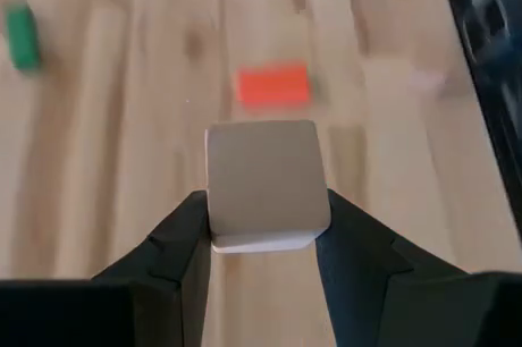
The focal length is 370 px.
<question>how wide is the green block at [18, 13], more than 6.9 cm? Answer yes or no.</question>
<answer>No.</answer>
